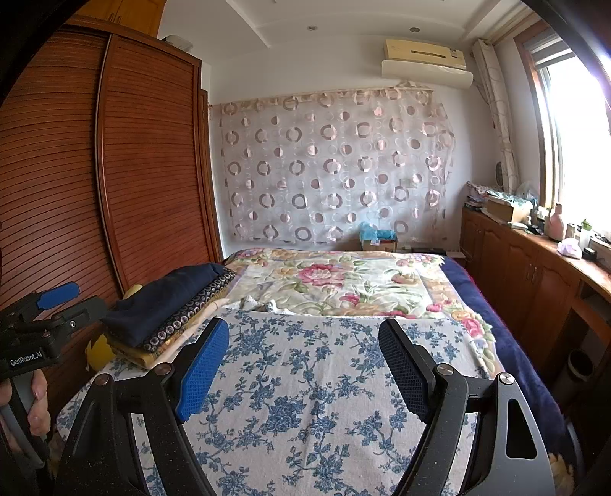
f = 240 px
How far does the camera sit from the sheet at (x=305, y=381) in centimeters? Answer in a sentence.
The sheet at (x=305, y=381) sits about 33.3 centimetres away.
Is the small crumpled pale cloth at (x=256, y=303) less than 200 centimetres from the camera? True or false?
True
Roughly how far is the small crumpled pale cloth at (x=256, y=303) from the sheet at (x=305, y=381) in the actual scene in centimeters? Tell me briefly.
About 70.2 centimetres.
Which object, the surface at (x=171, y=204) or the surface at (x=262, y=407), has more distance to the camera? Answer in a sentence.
The surface at (x=171, y=204) is the farther one.
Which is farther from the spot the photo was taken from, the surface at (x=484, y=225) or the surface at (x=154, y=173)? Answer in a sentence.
The surface at (x=484, y=225) is farther.
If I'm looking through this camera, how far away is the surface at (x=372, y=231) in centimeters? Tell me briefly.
195.8 centimetres, roughly.
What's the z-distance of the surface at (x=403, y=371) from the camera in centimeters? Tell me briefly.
About 8.8 centimetres from the camera.
